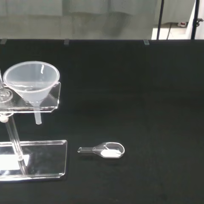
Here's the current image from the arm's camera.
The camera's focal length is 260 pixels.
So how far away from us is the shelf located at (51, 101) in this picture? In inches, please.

17.7

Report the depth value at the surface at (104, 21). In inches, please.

54.6

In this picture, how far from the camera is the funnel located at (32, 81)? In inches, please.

18.7

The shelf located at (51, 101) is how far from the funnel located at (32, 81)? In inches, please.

2.3

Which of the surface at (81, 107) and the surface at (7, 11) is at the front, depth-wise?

surface at (81, 107)

